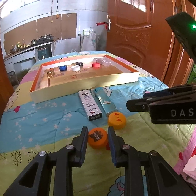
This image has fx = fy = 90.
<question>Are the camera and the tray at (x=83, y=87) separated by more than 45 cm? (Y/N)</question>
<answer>N</answer>
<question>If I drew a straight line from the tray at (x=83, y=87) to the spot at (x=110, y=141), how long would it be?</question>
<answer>It's about 14.6 cm.</answer>
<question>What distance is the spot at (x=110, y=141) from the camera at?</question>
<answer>Depth: 9.6 cm.</answer>
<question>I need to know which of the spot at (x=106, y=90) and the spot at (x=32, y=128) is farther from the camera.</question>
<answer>The spot at (x=106, y=90) is the more distant one.</answer>
